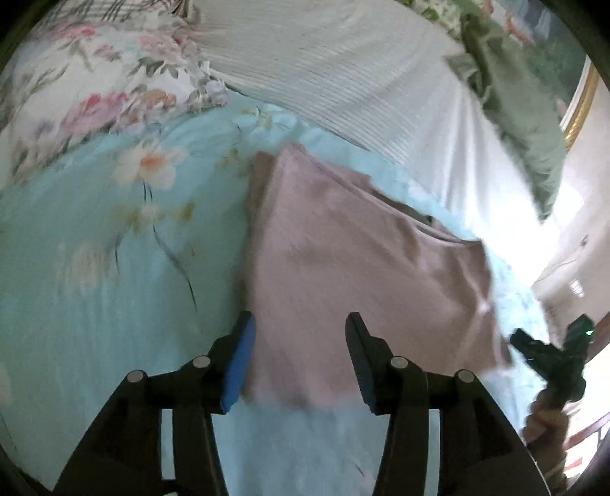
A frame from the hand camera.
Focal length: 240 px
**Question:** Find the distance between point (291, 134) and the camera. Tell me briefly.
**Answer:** Point (291, 134) sits about 376 mm away.

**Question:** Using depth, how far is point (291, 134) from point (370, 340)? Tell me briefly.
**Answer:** Straight line: 384 mm.

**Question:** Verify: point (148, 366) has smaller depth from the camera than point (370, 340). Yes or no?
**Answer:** no

